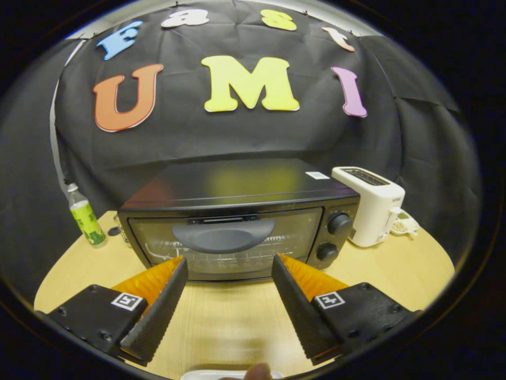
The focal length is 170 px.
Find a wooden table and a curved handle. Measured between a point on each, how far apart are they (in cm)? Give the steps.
Wooden table: at (225, 316), depth ≈ 21.0 cm
Curved handle: at (223, 236), depth ≈ 17.3 cm
Offset across the image ≈ 17.2 cm
Depth offset = 21.0 - 17.3 = 3.7 cm
Total distance = √(offset across the image² + depth offset²) = √(17.2² + 3.7²) = 17.6 cm
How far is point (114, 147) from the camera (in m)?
0.502
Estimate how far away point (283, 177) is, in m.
0.258
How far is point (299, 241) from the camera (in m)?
0.216
